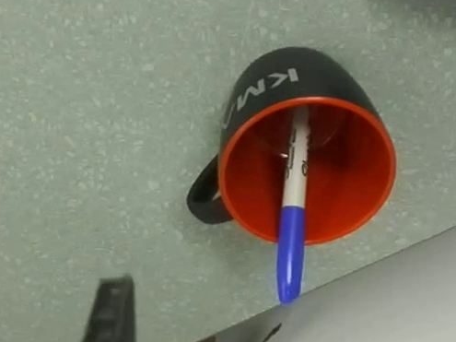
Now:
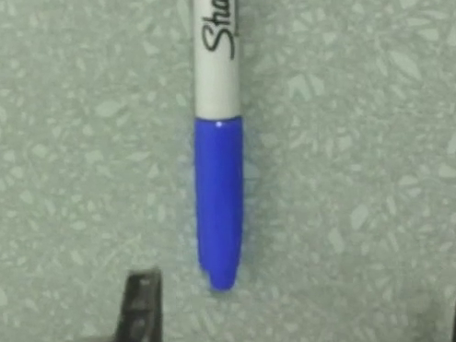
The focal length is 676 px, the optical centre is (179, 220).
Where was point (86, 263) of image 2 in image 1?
out of view
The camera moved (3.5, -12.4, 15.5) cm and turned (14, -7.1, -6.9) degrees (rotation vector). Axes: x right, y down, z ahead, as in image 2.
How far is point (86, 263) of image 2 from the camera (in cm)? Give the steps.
Match in image 1: out of view, so can't triangulate
Estimated depth: about 21.3 cm
